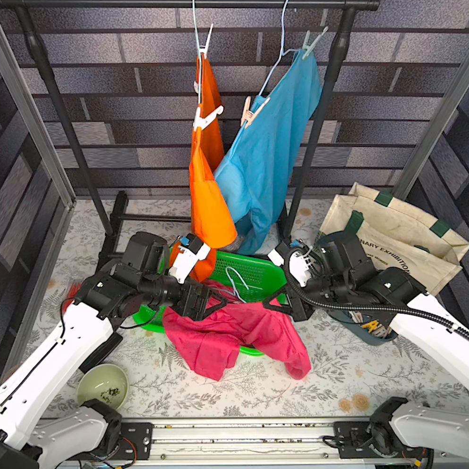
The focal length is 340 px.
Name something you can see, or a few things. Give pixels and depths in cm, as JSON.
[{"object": "green ceramic bowl", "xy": [99, 383], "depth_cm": 81.7}]
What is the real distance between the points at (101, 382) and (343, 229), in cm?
73.5
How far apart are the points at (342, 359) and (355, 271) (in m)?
0.421
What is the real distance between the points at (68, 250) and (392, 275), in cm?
93.7
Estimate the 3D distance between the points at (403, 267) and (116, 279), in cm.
71.6
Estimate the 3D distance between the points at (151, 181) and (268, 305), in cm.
70.9
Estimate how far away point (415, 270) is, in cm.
85.2
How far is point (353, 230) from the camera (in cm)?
90.9
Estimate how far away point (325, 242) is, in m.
0.591
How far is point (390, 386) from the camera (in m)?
0.834
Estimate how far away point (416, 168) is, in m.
1.137
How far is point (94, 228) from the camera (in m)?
1.151
